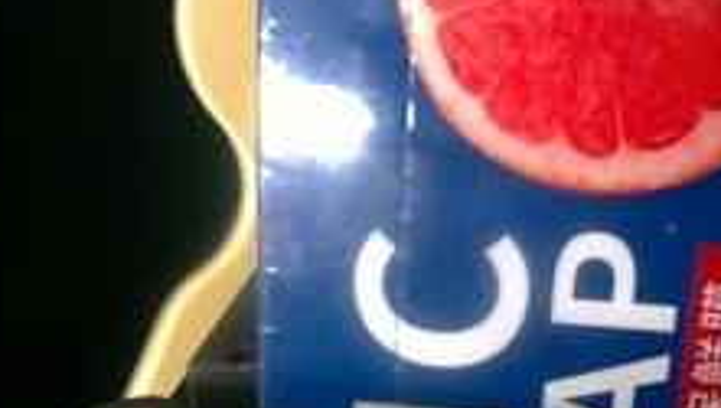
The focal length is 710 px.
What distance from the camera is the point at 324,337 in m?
0.066

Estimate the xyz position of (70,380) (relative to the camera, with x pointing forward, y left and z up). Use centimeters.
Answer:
(81.4, 32.2, -19.9)

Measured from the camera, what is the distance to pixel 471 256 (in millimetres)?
61

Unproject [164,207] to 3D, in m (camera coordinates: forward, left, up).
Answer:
(0.841, 0.221, -0.006)

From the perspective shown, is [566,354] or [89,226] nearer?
[566,354]

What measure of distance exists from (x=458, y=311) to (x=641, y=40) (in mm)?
27

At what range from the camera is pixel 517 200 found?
0.060 m

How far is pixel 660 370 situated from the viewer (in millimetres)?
59

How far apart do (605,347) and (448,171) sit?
21mm

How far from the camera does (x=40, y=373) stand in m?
0.828

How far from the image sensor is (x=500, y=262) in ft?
0.200

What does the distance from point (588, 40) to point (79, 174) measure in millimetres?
888

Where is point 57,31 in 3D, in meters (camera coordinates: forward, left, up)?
(0.900, 0.355, 0.202)

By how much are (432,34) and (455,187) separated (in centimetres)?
1.3

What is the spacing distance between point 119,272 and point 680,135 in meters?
0.836

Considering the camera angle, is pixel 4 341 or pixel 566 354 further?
pixel 4 341

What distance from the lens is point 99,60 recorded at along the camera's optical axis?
0.888 meters

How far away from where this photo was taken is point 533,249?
60 millimetres

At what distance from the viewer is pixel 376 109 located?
61 mm
